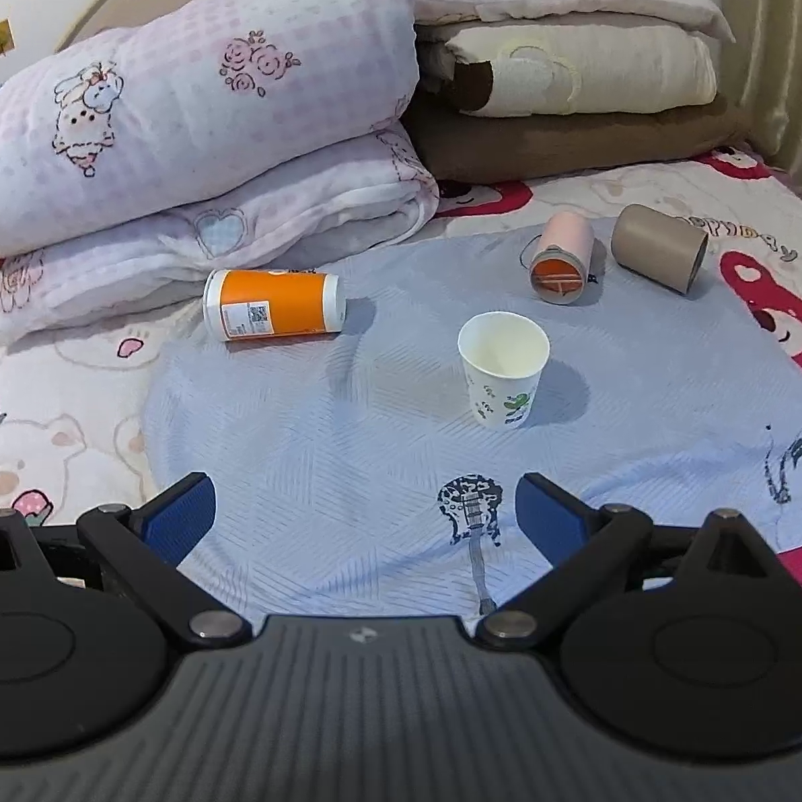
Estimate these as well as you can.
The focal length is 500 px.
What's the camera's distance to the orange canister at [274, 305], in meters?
Approximately 0.481 m.
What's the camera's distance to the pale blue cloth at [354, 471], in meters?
Approximately 0.398 m.
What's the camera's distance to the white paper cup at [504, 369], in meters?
Approximately 0.375 m.
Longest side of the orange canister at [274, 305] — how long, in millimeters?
Around 143 mm long.
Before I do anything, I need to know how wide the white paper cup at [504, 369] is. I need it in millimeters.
Around 64 mm across.
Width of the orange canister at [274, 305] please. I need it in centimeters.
My estimate is 6.8 cm.
